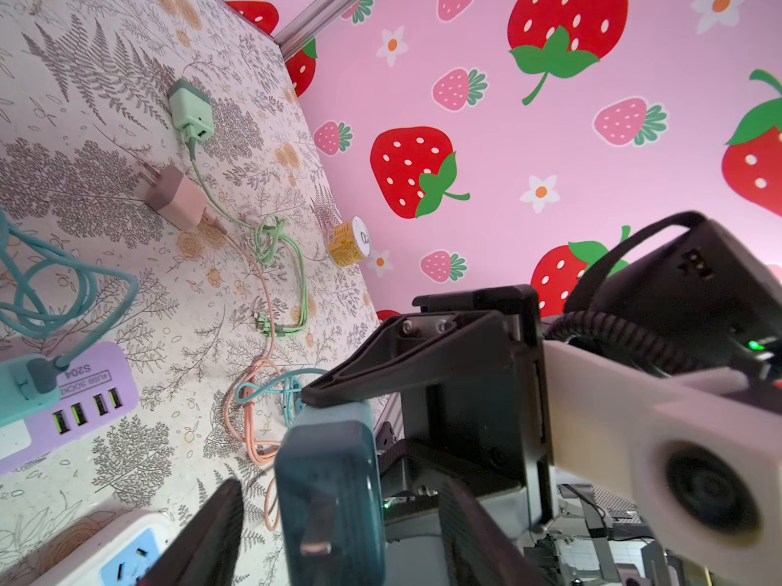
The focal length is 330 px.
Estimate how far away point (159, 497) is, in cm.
25.9
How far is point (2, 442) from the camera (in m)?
0.172
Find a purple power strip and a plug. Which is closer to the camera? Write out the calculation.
Purple power strip: at (98, 373), depth ≈ 21.8 cm
Plug: at (176, 198), depth ≈ 31.3 cm
Compare the depths: 21.8 < 31.3
Answer: purple power strip
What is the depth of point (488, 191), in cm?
64.4
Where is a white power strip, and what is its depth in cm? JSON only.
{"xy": [78, 566], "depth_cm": 18.7}
